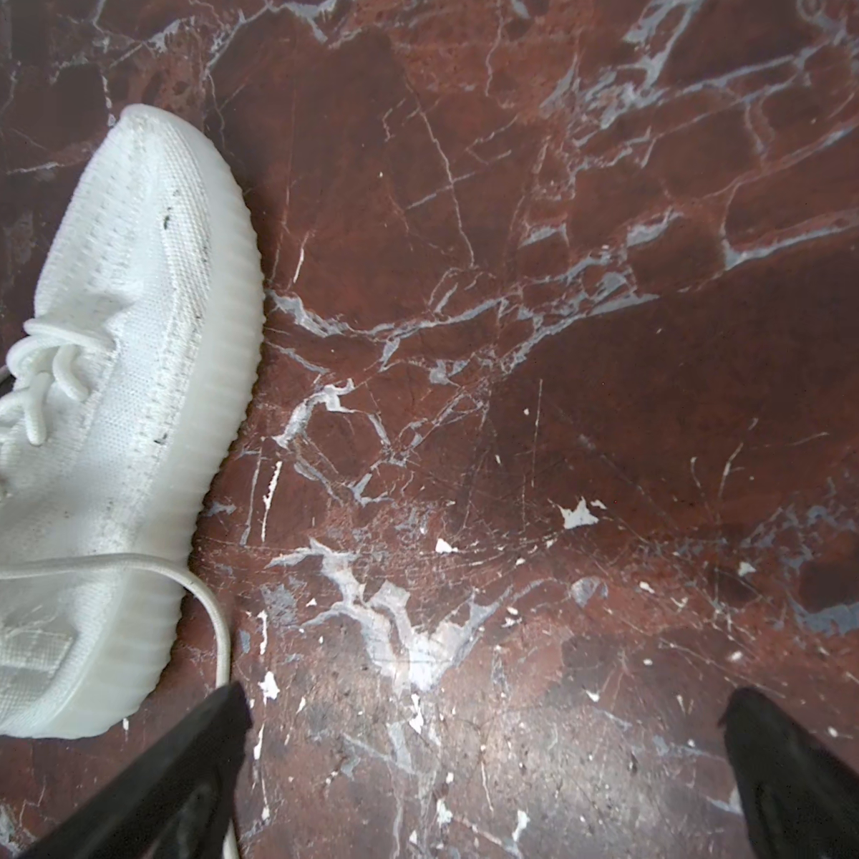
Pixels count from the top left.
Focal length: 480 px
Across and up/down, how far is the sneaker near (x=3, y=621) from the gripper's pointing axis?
Left 6.0 in, down 1.4 in
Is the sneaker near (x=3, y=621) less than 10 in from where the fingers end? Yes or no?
Yes
